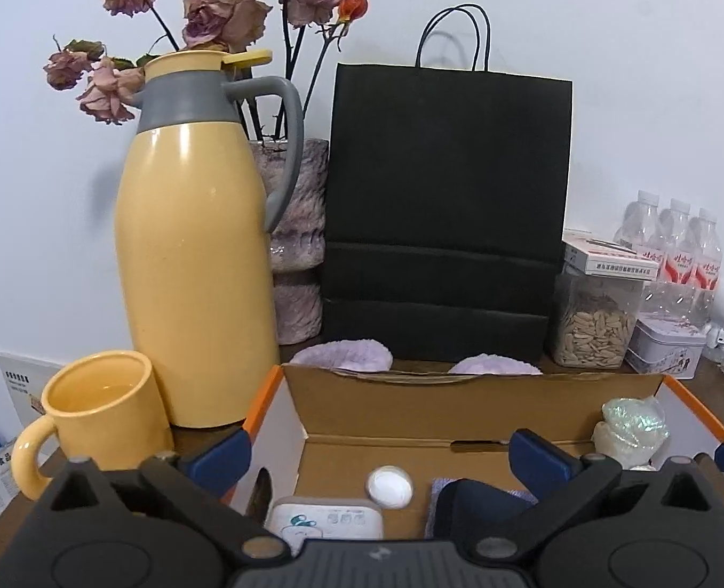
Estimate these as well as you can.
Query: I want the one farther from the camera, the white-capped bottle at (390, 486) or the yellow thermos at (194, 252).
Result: the yellow thermos
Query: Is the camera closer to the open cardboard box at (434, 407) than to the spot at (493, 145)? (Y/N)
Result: Y
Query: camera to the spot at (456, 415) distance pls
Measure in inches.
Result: 11.3 in
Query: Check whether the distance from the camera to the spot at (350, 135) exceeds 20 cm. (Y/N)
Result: Y
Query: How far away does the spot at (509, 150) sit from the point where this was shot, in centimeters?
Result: 36.8 cm
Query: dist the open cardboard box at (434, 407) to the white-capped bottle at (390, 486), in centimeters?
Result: 7.3 cm
